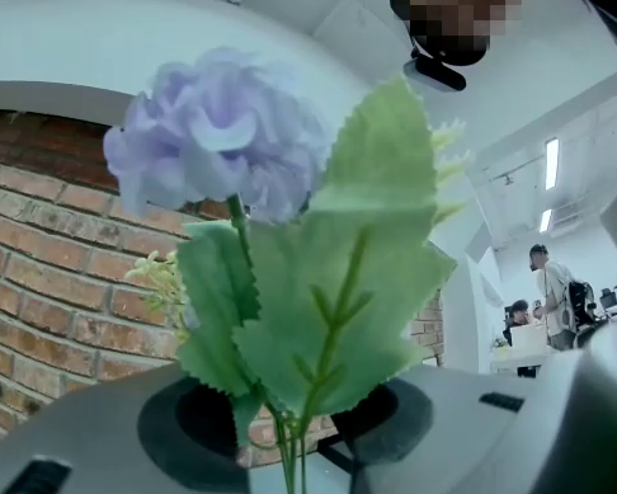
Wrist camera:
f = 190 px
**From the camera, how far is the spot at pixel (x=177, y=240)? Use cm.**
The camera is 33.1 centimetres from the spot at pixel (x=177, y=240).

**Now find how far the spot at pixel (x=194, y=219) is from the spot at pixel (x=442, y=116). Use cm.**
That's roughly 203.4 centimetres.

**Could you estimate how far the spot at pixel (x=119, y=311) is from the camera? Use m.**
Roughly 0.227 metres.

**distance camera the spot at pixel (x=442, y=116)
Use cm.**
The spot at pixel (x=442, y=116) sits about 133.0 centimetres away.

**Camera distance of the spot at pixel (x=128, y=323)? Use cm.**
23.2 centimetres from the camera.

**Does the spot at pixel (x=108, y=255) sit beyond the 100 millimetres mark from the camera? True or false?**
true

